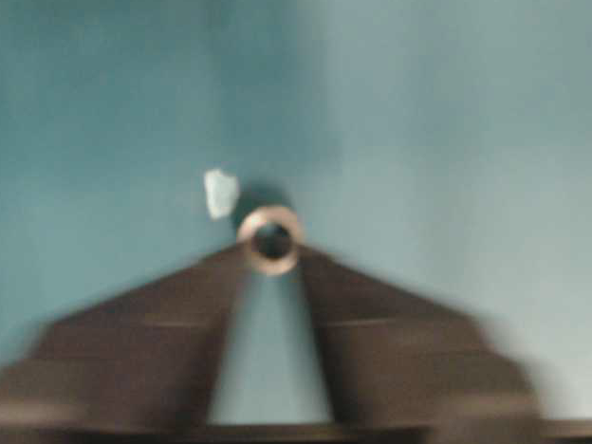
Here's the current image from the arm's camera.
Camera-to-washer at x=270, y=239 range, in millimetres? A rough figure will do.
231 mm
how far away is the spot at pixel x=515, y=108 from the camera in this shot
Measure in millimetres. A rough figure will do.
234 mm
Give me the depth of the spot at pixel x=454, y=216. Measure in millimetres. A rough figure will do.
237 mm
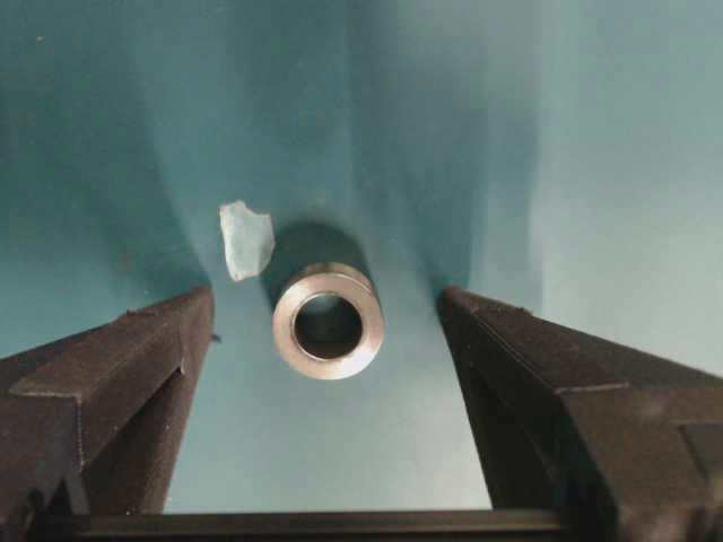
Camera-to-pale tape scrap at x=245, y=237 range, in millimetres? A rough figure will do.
168 mm
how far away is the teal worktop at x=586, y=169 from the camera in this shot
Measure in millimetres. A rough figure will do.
166 mm
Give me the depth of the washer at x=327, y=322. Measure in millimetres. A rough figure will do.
170 mm
